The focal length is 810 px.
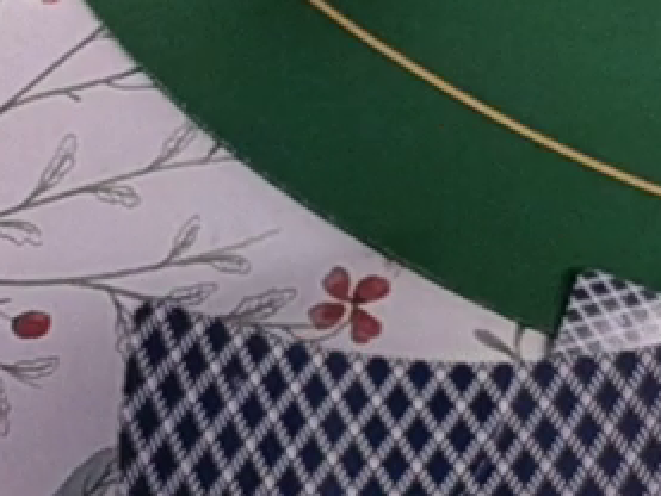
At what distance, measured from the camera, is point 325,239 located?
0.154m

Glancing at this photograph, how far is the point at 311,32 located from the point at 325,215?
0.041 meters

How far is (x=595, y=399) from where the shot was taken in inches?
2.61

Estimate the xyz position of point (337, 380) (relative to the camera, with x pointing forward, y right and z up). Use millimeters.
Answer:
(68, 1, -11)

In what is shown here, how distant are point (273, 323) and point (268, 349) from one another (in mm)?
82

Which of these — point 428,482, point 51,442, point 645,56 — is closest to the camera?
point 428,482

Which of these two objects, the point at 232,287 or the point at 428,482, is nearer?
the point at 428,482

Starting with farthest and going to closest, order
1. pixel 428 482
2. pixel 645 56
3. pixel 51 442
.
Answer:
pixel 645 56 → pixel 51 442 → pixel 428 482

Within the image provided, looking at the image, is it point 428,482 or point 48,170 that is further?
point 48,170

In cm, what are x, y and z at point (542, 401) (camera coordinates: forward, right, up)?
(6.7, 1.8, -1.3)

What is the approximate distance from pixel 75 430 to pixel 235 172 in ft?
0.190

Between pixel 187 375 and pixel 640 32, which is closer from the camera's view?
pixel 187 375

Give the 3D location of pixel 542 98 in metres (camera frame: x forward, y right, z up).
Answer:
(0.161, 0.043, 0.031)

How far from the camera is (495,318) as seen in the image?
5.86 inches

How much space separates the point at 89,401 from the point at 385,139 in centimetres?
7.6

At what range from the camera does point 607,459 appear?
0.064m

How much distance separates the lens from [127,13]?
0.170m

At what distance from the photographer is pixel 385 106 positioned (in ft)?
0.528

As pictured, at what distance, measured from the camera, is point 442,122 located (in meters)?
0.160

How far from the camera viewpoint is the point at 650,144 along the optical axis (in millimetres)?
157

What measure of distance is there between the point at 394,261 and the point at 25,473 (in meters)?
0.081

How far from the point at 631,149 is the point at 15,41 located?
0.443 feet

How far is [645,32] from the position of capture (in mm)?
166
